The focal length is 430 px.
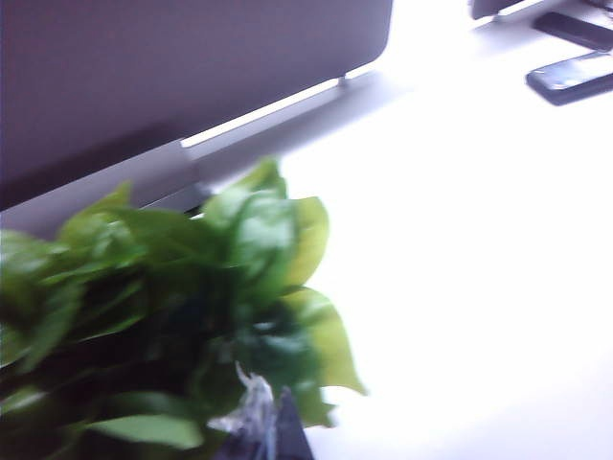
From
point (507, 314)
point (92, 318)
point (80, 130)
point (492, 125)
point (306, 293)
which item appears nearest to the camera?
point (92, 318)

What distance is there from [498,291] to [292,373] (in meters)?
0.35

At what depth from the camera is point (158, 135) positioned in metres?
0.62

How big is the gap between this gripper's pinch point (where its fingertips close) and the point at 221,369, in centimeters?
13.4

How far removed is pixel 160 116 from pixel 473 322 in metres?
0.48

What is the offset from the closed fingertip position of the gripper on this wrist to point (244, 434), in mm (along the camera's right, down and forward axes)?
(-4, 0, -14)

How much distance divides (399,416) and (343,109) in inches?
19.82

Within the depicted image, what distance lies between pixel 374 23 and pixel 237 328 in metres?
0.65

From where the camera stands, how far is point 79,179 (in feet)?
1.86

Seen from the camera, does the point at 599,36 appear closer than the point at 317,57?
No

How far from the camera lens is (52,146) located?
551 mm

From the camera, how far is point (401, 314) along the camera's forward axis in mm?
484

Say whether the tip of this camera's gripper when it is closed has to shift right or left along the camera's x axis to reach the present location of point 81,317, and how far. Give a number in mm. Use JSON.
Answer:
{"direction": "left", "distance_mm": 95}

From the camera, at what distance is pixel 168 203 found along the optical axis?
1.993 ft

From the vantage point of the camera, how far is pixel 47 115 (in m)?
0.53

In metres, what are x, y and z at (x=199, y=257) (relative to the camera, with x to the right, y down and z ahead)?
(-0.064, 0.015, 0.241)

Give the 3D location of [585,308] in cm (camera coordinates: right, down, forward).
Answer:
(29.7, 8.4, 47.9)

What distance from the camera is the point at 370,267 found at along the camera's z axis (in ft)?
1.73

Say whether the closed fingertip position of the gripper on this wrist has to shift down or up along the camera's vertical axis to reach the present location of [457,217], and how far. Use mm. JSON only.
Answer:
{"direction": "up", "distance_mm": 56}

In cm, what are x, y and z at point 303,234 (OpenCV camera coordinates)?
(-0.7, 0.2, 25.0)

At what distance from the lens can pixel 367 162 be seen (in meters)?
0.65

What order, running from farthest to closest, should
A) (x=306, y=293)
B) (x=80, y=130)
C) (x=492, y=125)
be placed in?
(x=492, y=125), (x=80, y=130), (x=306, y=293)

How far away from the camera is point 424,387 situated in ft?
1.41

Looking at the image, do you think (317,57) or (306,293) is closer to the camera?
(306,293)

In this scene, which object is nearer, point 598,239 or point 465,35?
point 598,239

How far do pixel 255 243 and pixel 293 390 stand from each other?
0.08 metres

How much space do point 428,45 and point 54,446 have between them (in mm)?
881
